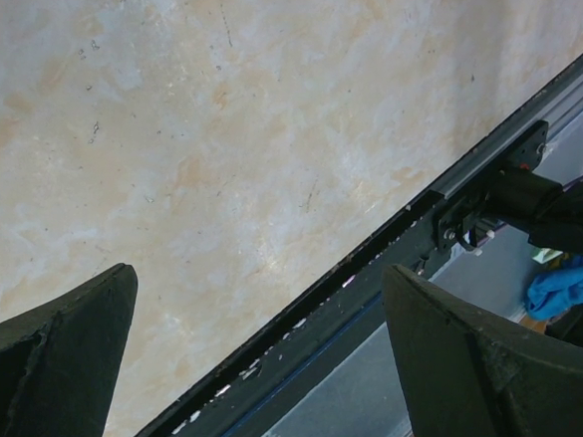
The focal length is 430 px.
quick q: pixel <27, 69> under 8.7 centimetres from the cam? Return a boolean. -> False
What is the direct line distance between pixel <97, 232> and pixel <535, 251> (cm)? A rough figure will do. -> 76 centimetres
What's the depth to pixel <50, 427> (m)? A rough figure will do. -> 0.09 metres
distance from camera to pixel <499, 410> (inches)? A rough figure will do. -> 3 inches
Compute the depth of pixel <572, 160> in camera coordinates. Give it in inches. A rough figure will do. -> 27 inches
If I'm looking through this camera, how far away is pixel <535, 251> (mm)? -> 779 millimetres
